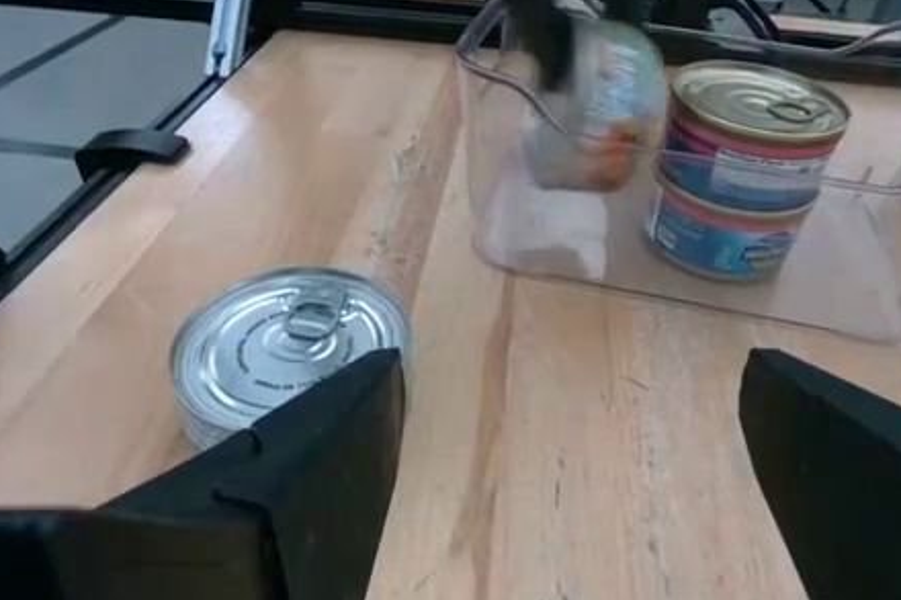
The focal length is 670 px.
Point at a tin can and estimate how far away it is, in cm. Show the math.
Pixel: (580, 154)
Opposite edges: (556, 92), (650, 136)
Apparent size = sqrt((650 - 556)^2 + (136 - 92)^2) = 104 px
Actual size ≈ 4.9 cm
Depth = focal length * actual size / apparent size = 670 * 4.9 / 104 = 31.6 cm
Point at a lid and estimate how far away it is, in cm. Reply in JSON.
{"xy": [750, 99], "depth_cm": 33.0}
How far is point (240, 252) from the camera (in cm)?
36.2
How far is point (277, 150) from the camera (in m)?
0.454
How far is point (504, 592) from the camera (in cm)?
22.2
